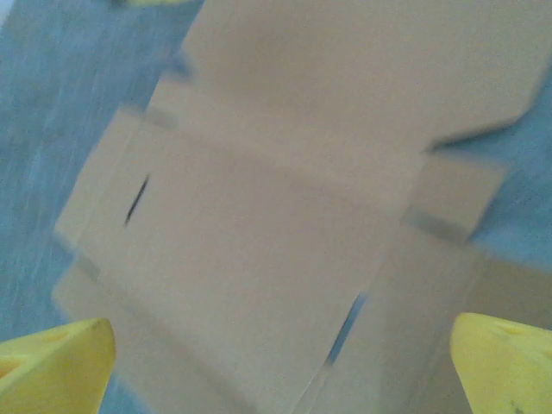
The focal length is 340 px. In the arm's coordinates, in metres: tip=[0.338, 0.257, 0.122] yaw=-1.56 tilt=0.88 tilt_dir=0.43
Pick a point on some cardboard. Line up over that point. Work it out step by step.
Cardboard: pixel (412, 73)
Going straight down, the gripper lands at: (364, 325)
Gap right in the image ≈ 0.042 m
Gap up in the image ≈ 0.145 m
Image right, in the arm's axes = (cos(yaw), sin(yaw)) = (cos(-1.56), sin(-1.56)) = (0.011, -1.000)
Image up, in the arm's axes = (-sin(yaw), cos(yaw)) = (1.000, 0.011)
Move = gap right × image right + gap up × image up = 0.042 × (0.011, -1.000) + 0.145 × (1.000, 0.011) = (0.145, -0.040) m
New position = tip + move = (0.338, 0.257) + (0.145, -0.040) = (0.483, 0.217) m
Length of the move = √(0.145² + (-0.040)²) = 0.150 m
Lined up before the move (within 0.02 m)? 0.150 ≥ 0.02, so no
